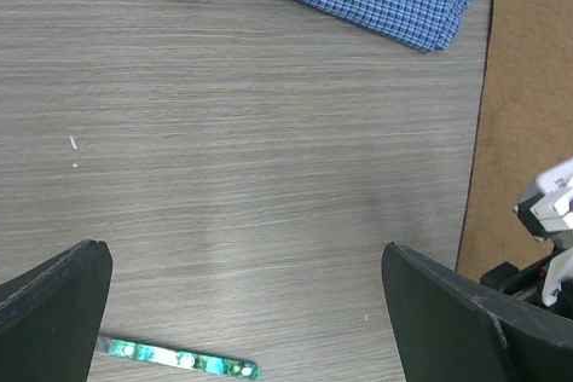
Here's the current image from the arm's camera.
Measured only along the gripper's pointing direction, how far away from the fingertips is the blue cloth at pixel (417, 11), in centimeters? 31.1
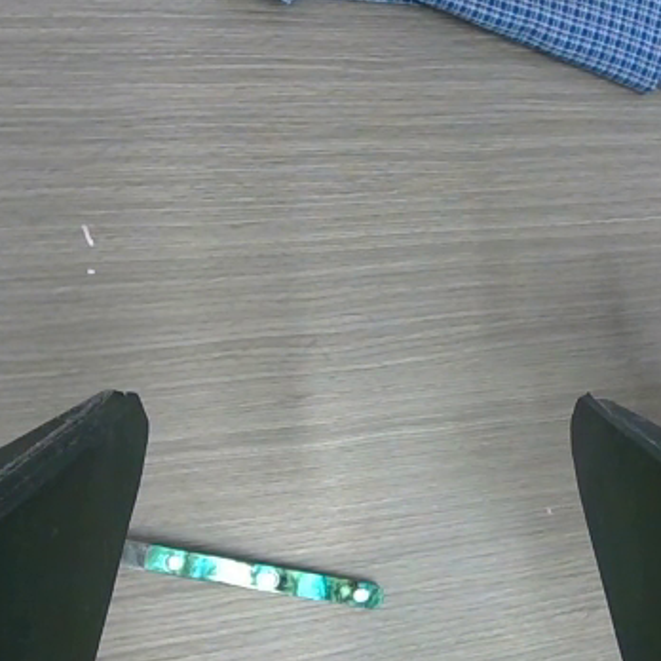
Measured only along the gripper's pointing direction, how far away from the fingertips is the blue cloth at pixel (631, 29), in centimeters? 31.0
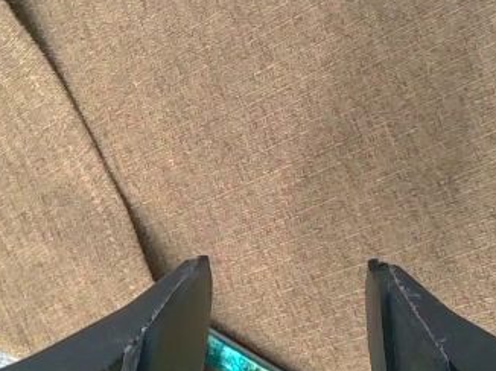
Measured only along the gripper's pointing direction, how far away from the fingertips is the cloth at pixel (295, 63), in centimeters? 8.1
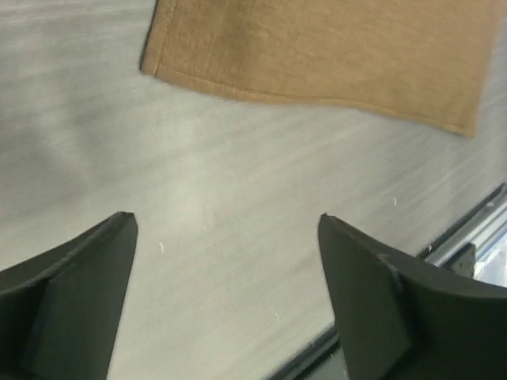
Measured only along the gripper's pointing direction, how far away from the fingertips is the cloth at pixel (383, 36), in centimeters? 23.7
